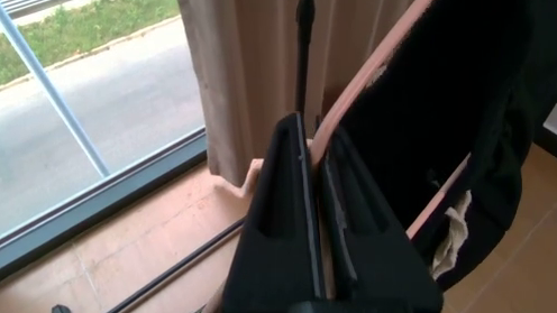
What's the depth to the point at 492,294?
around 115.1 cm
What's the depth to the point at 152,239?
around 128.4 cm
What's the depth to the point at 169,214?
around 134.6 cm
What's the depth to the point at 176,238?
around 128.6 cm
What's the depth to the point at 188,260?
around 122.5 cm
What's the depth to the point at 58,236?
around 125.3 cm
